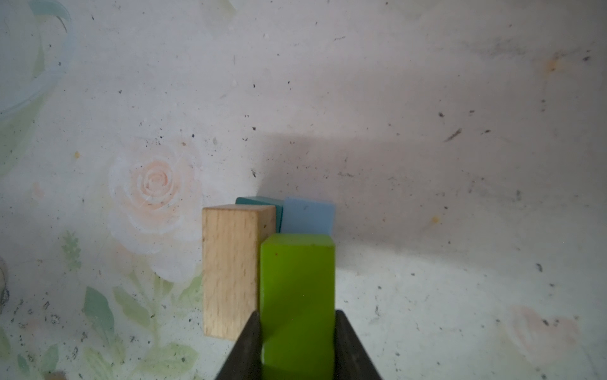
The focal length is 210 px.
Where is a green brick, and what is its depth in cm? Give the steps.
Pixel: (298, 256)
Opposite edges: (259, 306), (334, 306)
Size in the image = 334 - 259 = 75 px
Physical size: about 2.9 cm
Distance from the camera = focal length * physical size / size in the image = 210 * 2.9 / 75 = 8.1 cm
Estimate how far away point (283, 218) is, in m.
0.126
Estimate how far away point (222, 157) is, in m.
0.164
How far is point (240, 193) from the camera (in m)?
0.162
